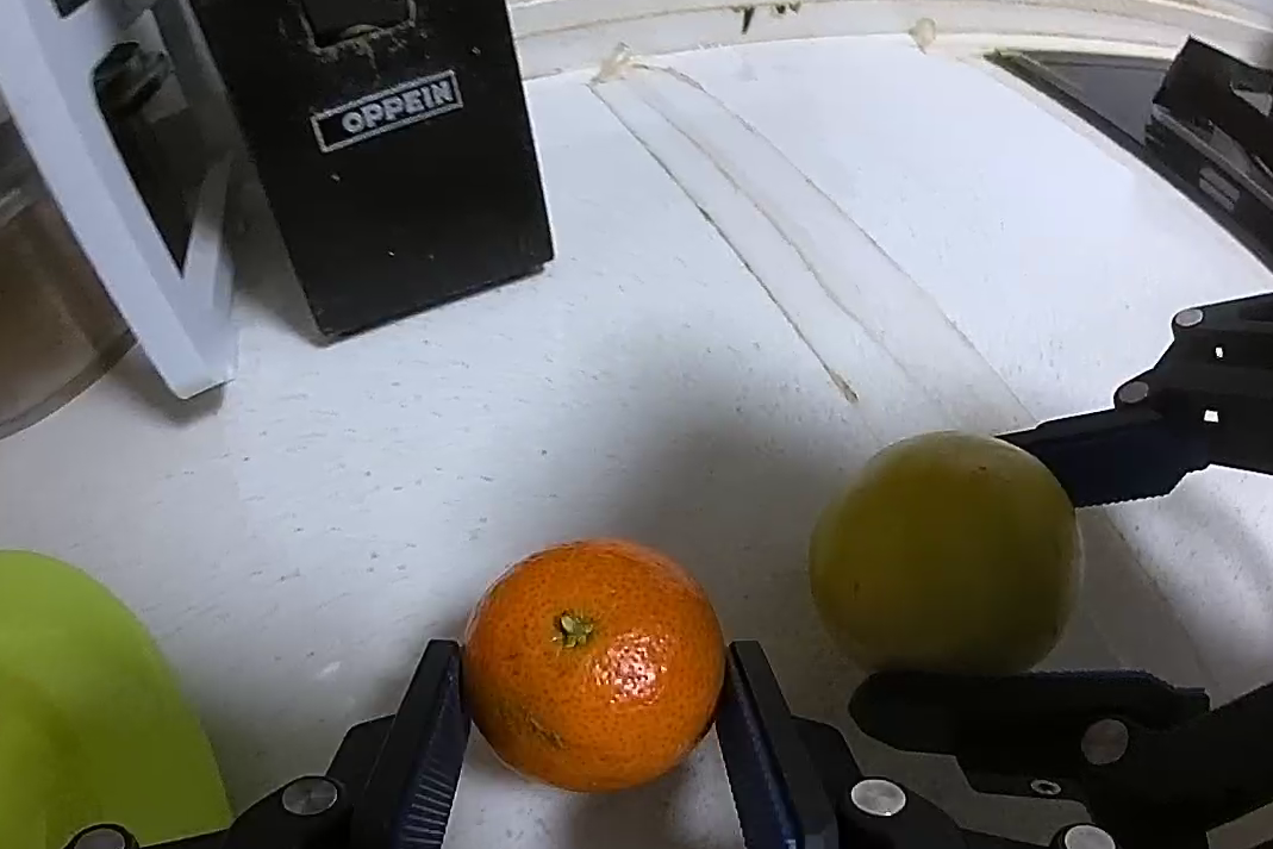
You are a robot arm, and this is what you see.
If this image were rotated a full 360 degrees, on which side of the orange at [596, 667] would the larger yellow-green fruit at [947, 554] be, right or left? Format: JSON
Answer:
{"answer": "right"}
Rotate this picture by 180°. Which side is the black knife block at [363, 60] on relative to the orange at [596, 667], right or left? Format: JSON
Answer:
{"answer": "right"}
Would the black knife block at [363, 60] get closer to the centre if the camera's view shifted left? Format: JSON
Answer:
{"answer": "yes"}
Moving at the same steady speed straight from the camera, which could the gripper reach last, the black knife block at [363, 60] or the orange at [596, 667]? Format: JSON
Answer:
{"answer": "the black knife block"}
